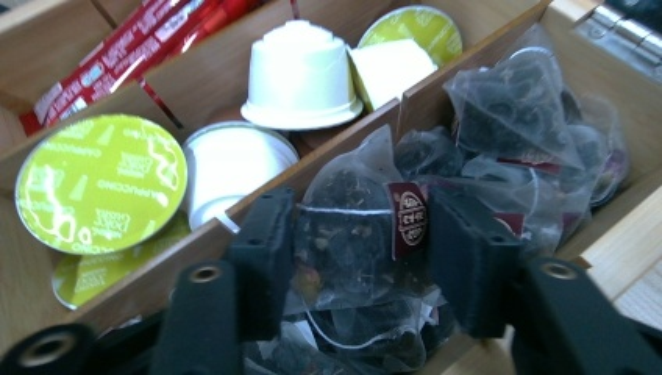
Distance, point [397, 261] to point [211, 108]? Use centimetres.
Answer:
approx. 11.1 cm
Distance, point [274, 216] to the teabag at pixel [352, 235]? Use centimetres.
Answer:
approx. 3.1 cm
Distance, point [110, 311] to point [72, 155]? Use centimetres.
Answer:
approx. 5.7 cm
Distance, point [327, 316] to point [580, 246]? Use centimetres.
Answer:
approx. 7.5 cm
